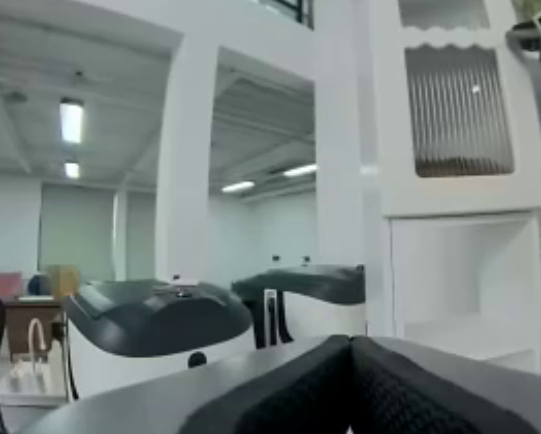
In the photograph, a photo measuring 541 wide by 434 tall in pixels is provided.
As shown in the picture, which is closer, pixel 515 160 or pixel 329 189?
pixel 515 160

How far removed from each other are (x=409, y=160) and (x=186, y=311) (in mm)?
665

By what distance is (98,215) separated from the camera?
19.591ft

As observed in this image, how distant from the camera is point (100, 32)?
1.879 metres

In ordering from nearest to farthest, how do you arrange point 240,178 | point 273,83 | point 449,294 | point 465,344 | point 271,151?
point 465,344
point 449,294
point 273,83
point 271,151
point 240,178

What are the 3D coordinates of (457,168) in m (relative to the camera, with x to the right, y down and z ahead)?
(0.304, -0.077, 0.447)

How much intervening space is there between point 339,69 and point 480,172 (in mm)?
1727

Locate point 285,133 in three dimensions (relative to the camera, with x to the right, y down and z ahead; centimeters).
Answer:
(17.1, -102.9, 377.9)

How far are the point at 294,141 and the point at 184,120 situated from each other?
8.510 feet

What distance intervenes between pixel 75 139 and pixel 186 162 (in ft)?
8.019

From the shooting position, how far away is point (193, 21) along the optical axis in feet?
5.376

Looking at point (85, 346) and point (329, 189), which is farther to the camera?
point (329, 189)

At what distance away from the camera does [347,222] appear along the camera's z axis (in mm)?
1810

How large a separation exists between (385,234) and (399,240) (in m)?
0.027

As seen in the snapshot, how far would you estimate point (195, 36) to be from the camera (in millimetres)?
1648

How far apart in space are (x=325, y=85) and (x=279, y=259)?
12.626 feet

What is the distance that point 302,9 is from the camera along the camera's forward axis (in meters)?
2.273

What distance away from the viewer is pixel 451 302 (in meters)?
1.197

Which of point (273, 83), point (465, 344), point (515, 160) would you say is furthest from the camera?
point (273, 83)

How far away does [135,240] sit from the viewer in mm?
5965

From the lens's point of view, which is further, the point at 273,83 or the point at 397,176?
the point at 273,83

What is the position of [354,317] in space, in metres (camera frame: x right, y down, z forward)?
(0.322, 0.409, 1.205)

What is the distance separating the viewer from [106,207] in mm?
6050
